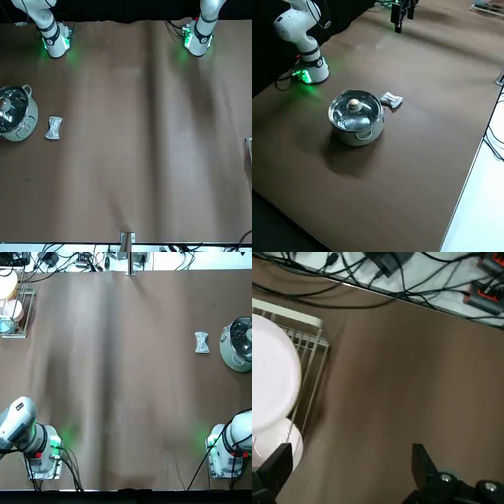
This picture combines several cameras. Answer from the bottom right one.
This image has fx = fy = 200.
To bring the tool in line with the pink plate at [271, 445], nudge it left.
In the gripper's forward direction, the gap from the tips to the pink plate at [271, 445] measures 21.8 centimeters.
